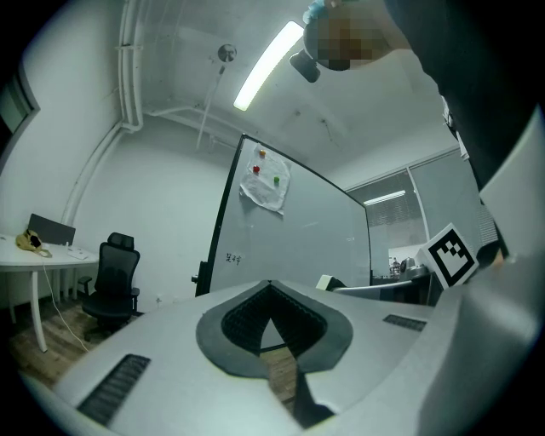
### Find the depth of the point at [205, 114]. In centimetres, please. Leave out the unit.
151.1

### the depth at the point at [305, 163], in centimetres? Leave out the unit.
310.0

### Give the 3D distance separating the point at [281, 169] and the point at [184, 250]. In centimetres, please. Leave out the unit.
184.5

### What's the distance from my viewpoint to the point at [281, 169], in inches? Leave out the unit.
23.7

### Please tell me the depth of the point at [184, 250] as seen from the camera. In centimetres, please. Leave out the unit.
165.7

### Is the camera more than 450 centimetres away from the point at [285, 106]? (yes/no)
no

